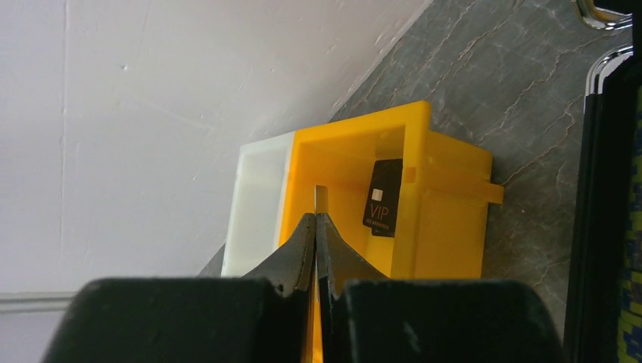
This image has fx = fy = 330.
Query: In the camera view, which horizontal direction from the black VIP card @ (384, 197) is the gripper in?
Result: Left.
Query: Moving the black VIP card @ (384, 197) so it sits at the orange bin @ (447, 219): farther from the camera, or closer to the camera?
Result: Closer.
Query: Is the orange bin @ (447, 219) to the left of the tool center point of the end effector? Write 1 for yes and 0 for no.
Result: 0
